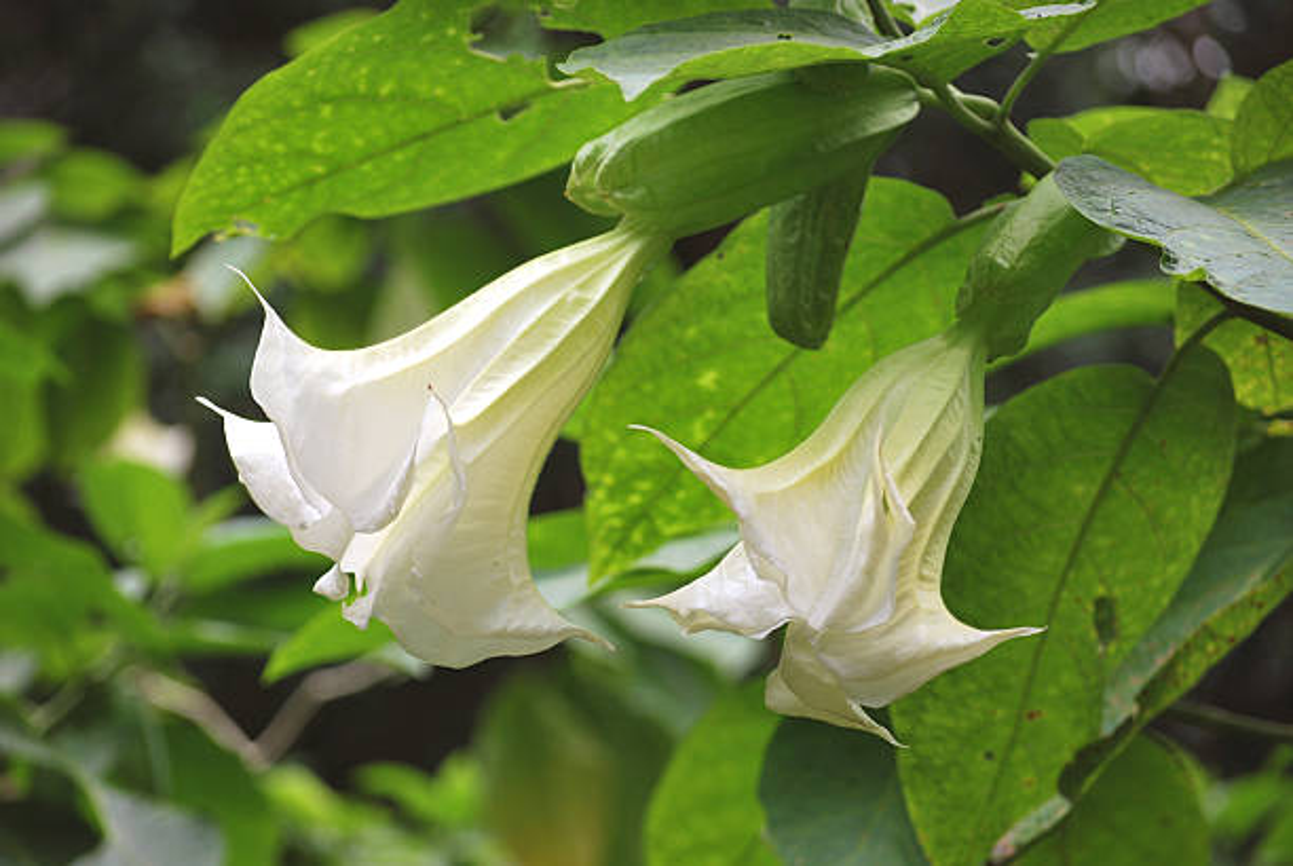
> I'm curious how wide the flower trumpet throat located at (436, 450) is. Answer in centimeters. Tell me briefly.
Around 12.6 centimetres, I'd say.
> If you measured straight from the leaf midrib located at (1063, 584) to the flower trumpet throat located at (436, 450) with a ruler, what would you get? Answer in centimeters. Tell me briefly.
22.5 centimetres
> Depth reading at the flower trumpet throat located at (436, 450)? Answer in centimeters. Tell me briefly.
It's about 51.8 centimetres away.
